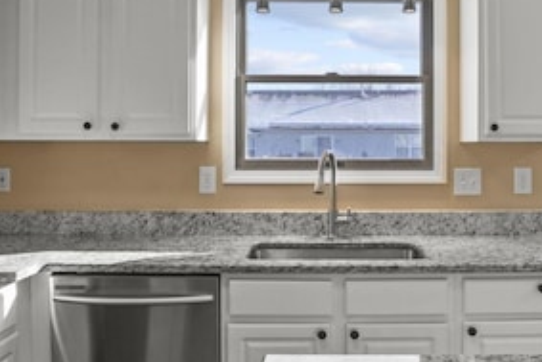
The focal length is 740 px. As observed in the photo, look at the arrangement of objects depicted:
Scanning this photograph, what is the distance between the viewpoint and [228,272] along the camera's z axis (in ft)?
8.76

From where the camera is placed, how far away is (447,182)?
339cm

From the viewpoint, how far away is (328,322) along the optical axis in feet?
8.75

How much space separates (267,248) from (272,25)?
3.48 ft

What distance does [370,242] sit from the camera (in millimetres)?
3181

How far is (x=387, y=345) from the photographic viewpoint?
267cm

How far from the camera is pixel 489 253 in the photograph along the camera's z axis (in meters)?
2.81

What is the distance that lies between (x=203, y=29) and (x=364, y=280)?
4.29 feet

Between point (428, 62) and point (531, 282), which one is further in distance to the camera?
point (428, 62)

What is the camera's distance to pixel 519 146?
3.36 metres

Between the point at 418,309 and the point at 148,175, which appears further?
the point at 148,175

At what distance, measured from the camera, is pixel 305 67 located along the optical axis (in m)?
3.49

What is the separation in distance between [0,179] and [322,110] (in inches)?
58.8

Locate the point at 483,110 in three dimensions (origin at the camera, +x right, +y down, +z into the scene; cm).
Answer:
(88, -29, 302)

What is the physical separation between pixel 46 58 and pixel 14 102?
23 cm

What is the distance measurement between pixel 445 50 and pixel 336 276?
1315 millimetres

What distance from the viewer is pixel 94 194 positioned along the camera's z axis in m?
3.45

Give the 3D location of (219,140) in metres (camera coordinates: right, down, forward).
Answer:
(-0.23, -0.19, 3.43)

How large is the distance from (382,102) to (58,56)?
57.2 inches

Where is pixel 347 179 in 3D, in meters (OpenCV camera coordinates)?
(0.36, -0.01, 3.43)
